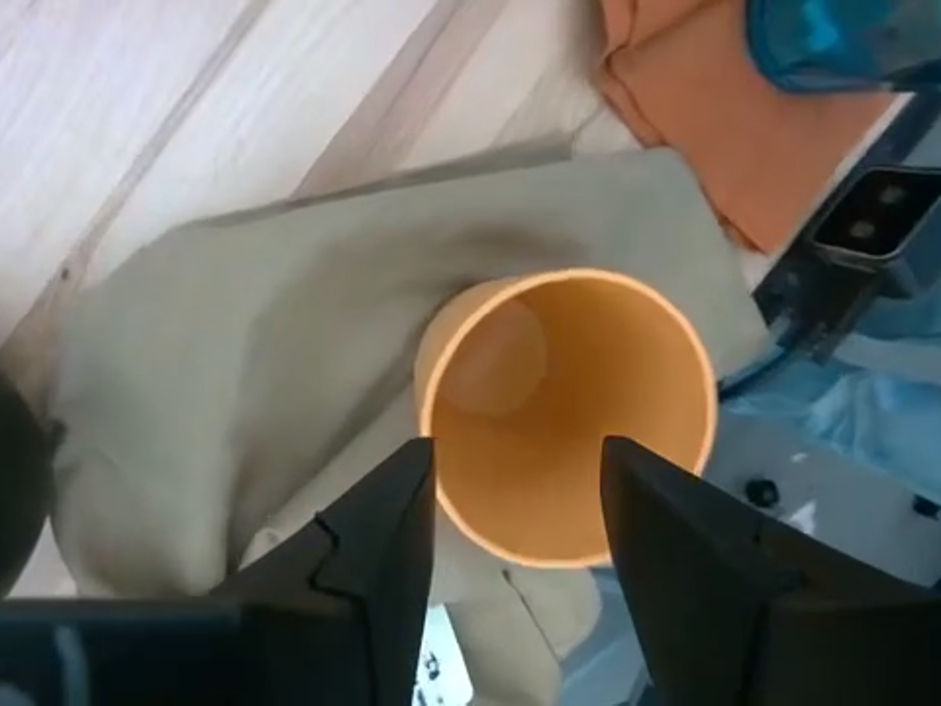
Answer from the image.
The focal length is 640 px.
(1) How far must the jaws travel forward to reach the level of the orange cup near [567, 410], in centimeters?
Solution: ~10.9 centimeters
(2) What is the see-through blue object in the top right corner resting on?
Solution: It appears to be resting on a folded orange cloth.
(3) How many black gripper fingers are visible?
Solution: Two black gripper fingers are visible.
(4) How much further along its pointing direction must the tool tip go to reach the level of the tan cloth near [242, 336], in centimeters?
Solution: ~9.7 centimeters
(5) What's the lateral misalignment of the tan cloth near [242, 336] relative to the jaws, in centimeters?
Solution: Left: 8.2 centimeters
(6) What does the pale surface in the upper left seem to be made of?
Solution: It seems to be made of wood, or something with a wood-grain look.
